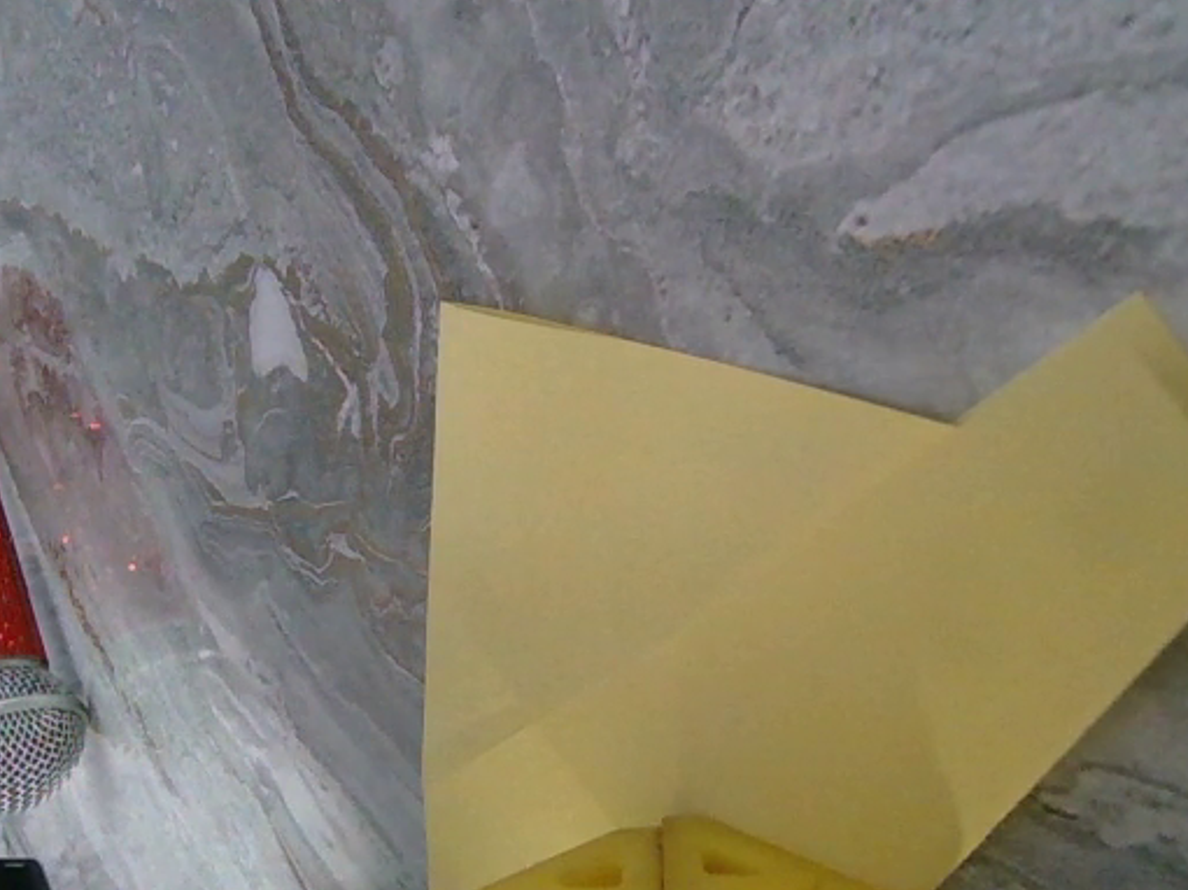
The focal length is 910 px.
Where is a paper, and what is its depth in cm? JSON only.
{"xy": [814, 618], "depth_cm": 7.8}
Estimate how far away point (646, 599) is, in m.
0.092
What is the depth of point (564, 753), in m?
0.107
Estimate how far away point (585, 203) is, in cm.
8.8
